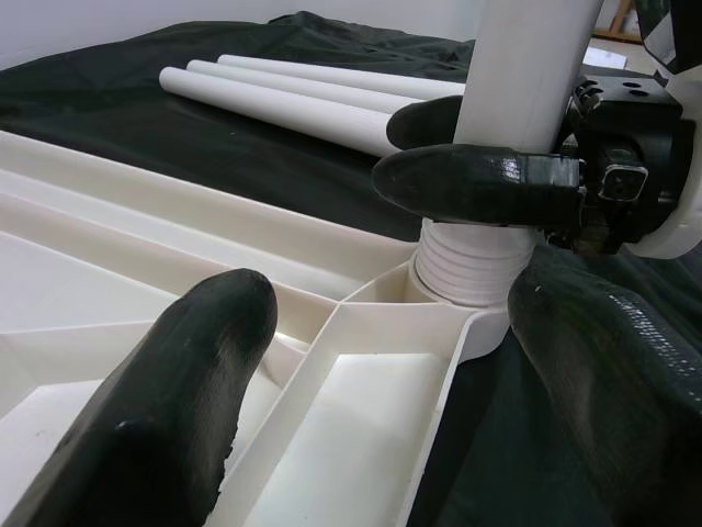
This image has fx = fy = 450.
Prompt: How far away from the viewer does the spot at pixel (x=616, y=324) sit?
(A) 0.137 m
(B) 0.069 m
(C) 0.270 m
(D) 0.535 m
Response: B

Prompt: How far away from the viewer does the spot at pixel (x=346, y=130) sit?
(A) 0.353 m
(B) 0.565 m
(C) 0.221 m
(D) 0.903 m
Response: A

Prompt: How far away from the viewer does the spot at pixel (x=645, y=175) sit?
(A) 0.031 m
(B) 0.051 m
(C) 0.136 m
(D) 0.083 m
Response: C

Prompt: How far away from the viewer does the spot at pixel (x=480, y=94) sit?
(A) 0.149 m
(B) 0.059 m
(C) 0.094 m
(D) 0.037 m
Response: A

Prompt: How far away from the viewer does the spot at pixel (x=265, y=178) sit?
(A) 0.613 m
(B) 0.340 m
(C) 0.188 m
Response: B

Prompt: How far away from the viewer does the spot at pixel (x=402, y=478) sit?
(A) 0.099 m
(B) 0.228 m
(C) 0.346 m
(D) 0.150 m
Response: D

